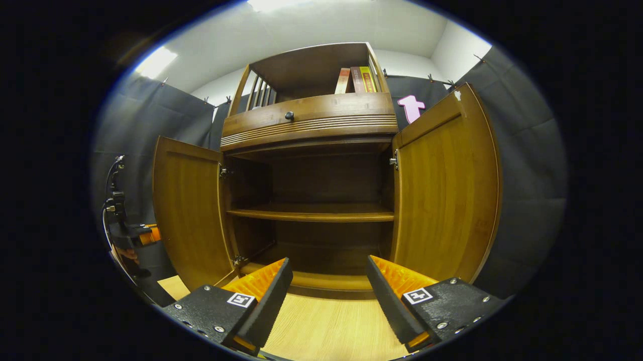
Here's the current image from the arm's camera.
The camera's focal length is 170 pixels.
Seen from the camera, the spot at column 399, row 97 lies at a depth of 881 mm.
From where the picture was taken, the spot at column 439, row 179 is about 196 mm away.
The distance between the camera and the spot at column 257, row 195 comes out to 748 mm.
In the real scene, the spot at column 257, row 195 and the spot at column 439, row 179 are separated by 745 mm, point to point.
Between the spot at column 230, row 181 and the spot at column 444, row 266, the nearer to the camera turns out to be the spot at column 444, row 266.
